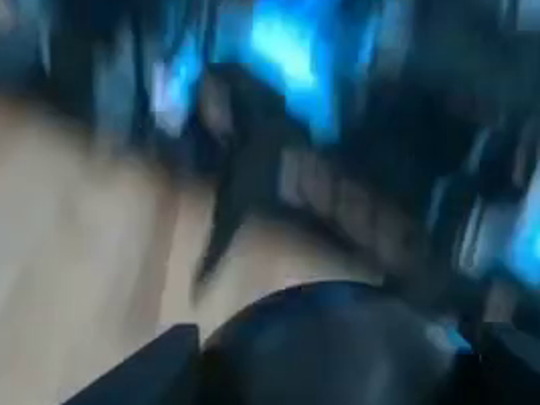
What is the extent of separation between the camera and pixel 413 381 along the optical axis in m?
0.092

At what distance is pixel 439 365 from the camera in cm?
9.5

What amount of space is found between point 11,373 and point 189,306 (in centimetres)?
12.7

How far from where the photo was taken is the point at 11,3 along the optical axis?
53.3 centimetres

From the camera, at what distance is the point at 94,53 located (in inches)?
20.34

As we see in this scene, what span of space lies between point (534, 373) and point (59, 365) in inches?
10.76

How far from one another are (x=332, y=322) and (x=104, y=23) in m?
0.463

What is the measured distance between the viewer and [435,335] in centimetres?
10.1

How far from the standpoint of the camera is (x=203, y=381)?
0.316 feet

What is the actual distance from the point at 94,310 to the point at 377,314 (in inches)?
11.12

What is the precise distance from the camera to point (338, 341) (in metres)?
0.094

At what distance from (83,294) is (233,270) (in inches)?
4.91

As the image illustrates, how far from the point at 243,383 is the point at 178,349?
1.0cm

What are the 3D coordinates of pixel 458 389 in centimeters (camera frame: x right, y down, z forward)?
(2.8, 2.8, 9.5)

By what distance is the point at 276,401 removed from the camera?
89 mm

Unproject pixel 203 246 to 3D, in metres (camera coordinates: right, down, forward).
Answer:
(-0.047, 0.031, 0.464)

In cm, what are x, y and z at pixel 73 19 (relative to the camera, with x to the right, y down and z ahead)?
(-15.0, -14.0, 51.5)

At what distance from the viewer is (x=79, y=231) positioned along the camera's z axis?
401 mm
